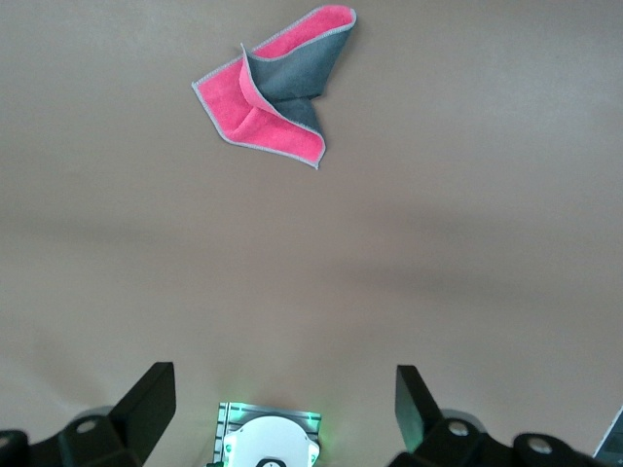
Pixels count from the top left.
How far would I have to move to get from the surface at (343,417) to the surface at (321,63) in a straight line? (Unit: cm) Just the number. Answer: 62.8
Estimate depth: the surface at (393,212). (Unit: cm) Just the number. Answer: 59.1
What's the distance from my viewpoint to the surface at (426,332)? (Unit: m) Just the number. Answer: 0.666
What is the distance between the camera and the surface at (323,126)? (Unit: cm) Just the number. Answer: 54.7
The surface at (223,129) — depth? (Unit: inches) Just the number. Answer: 21.3
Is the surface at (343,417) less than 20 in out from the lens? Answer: No.
